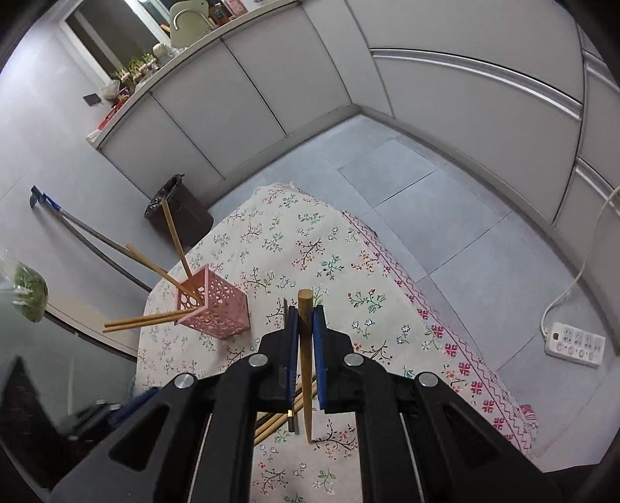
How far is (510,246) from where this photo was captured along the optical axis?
45.3 cm

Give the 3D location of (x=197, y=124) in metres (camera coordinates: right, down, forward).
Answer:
(-0.519, -0.628, 0.932)

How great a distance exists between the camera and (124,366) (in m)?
0.445

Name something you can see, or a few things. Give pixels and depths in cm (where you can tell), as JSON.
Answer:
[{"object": "pink perforated holder", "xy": [215, 307], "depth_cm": 31.1}, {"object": "floral tablecloth", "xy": [329, 271], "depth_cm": 35.5}, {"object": "mop", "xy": [89, 231]}, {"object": "dark bin", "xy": [179, 211], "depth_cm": 97.3}, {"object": "power strip", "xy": [575, 344]}]

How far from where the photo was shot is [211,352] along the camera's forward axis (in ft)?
1.222

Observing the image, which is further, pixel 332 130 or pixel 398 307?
pixel 332 130

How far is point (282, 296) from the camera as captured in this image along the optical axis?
372mm

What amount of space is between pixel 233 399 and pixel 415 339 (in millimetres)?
240

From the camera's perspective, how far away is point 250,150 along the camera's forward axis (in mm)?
1130

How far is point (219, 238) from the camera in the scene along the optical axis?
0.520 meters

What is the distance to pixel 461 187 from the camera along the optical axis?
0.619 m

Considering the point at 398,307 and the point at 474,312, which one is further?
the point at 474,312

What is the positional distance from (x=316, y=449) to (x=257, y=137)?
4.064 ft

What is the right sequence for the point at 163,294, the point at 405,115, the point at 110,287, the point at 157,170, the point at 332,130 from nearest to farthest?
the point at 163,294, the point at 110,287, the point at 405,115, the point at 157,170, the point at 332,130

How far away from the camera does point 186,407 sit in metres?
0.056

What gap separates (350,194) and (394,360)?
67.2cm

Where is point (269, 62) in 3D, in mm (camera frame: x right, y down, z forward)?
(-169, -890, 826)

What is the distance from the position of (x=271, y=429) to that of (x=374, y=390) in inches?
10.77
